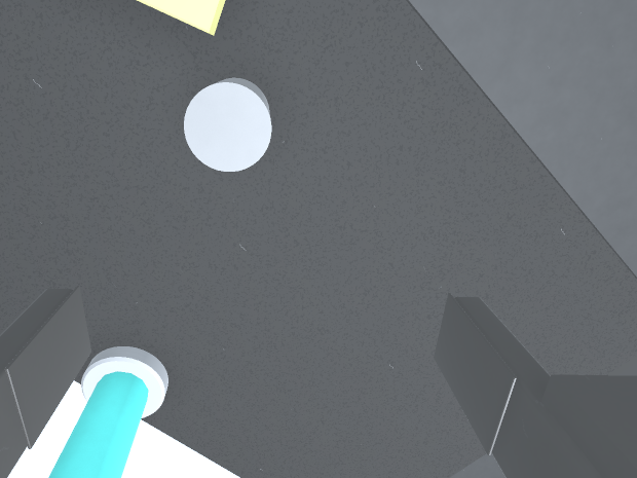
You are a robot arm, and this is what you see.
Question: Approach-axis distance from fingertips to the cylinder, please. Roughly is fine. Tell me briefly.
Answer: 0.18 m from the fingertips.

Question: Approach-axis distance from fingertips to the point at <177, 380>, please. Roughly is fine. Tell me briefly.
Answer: 0.27 m from the fingertips.

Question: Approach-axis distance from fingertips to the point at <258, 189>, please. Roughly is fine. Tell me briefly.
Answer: 0.27 m from the fingertips.

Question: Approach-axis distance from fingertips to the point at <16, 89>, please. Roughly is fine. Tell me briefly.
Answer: 0.26 m from the fingertips.

